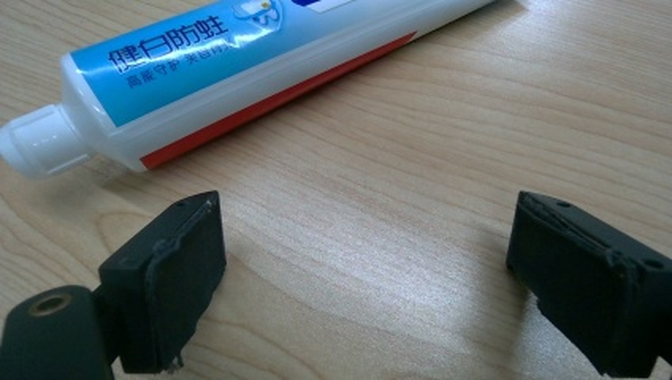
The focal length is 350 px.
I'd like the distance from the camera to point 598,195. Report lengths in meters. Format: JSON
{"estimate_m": 0.11}
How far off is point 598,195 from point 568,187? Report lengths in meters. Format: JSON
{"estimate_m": 0.01}
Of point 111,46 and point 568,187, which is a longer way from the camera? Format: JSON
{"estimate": "point 568,187"}
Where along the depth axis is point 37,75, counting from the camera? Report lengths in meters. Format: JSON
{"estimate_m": 0.14}
